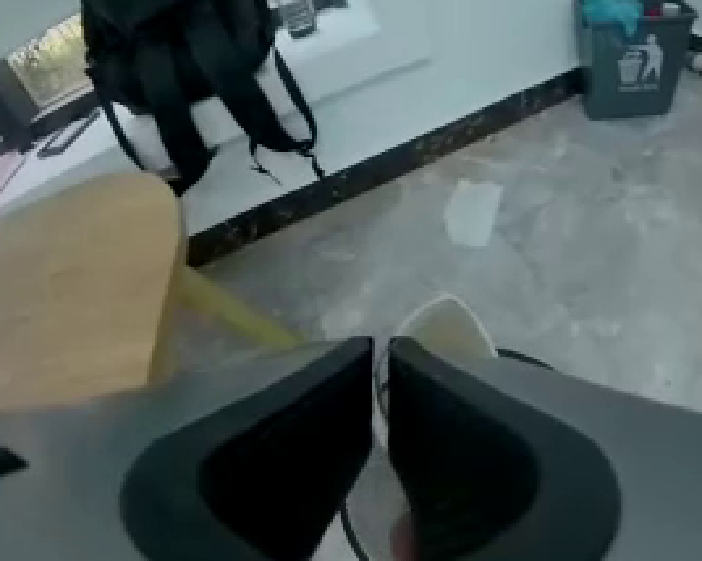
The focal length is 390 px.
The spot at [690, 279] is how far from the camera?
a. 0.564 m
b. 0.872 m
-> a.
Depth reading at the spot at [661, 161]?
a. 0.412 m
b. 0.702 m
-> b.
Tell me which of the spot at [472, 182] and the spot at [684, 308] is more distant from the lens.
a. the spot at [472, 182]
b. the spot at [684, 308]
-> a.
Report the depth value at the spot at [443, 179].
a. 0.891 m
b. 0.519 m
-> a.
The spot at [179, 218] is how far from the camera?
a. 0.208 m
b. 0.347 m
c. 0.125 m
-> b.
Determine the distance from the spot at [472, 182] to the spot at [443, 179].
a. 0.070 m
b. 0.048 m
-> a.
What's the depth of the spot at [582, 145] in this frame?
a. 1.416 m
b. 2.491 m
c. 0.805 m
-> c.
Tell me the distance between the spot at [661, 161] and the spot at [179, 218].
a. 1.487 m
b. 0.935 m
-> b.
